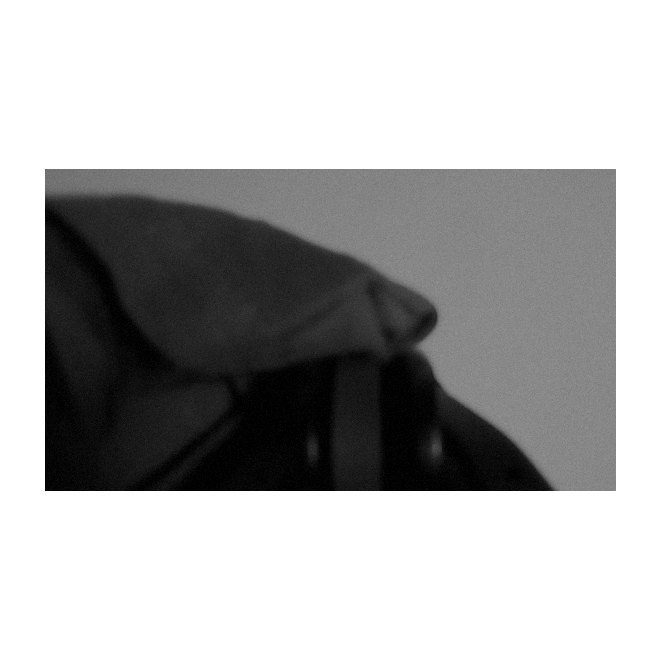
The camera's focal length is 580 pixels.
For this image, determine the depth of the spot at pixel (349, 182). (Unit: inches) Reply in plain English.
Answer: 20.9 inches from the camera.
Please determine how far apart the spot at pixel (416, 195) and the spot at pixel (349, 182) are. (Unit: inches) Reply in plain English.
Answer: Roughly 2.4 inches in a straight line.
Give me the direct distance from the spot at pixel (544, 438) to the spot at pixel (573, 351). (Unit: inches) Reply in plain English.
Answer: Roughly 3.7 inches.
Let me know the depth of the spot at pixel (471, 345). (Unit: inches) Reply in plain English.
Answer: The depth is 22.1 inches.
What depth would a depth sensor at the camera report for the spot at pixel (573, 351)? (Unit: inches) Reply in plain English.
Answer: The spot at pixel (573, 351) sits about 22.1 inches away.
